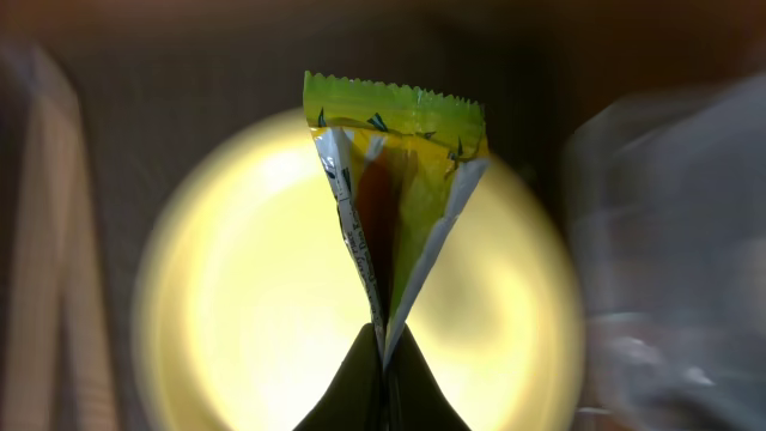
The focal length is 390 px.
camera-to-yellow plate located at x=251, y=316 distance - 20.3 centimeters
the yellow plate sideways distance from gripper - left 6.7 centimeters
